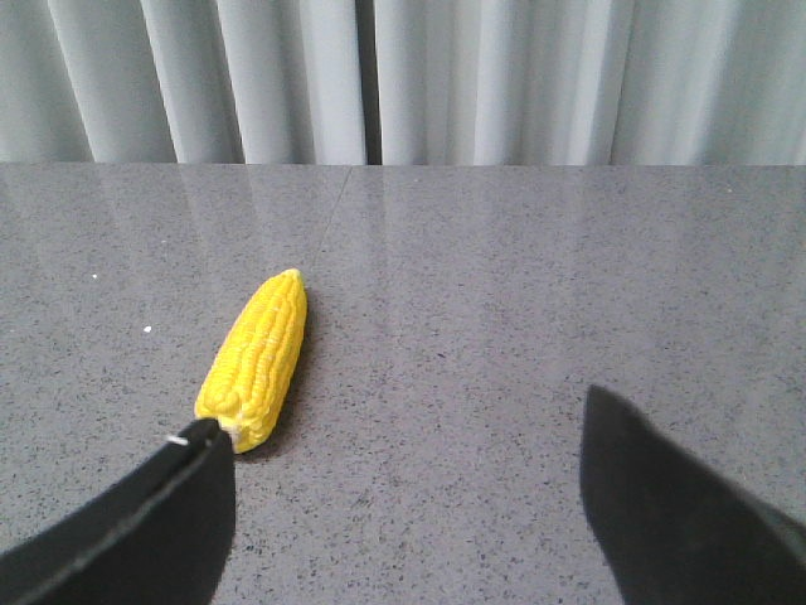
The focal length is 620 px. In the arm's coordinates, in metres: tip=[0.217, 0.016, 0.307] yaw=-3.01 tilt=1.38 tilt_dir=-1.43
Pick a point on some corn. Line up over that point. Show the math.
Corn: pixel (244, 387)
Spot straight below the gripper: below the picture
Gap right in the picture ≈ -0.103 m
Gap up in the picture ≈ 0.193 m
Picture right, in the arm's axes = (cos(yaw), sin(yaw)) = (cos(-3.01), sin(-3.01)) = (-0.991, -0.131)
Picture up, in the arm's axes = (-sin(yaw), cos(yaw)) = (0.131, -0.991)
Move = gap right × picture right + gap up × picture up = -0.103 × (-0.991, -0.131) + 0.193 × (0.131, -0.991) = (0.127, -0.178) m
Target = tip + move = (0.217, 0.016) + (0.127, -0.178) = (0.344, -0.162) m
Length of the move = √(0.127² + (-0.178)²) = 0.219 m
Lined up already (within 0.02 m)? 0.219 ≥ 0.02, so no
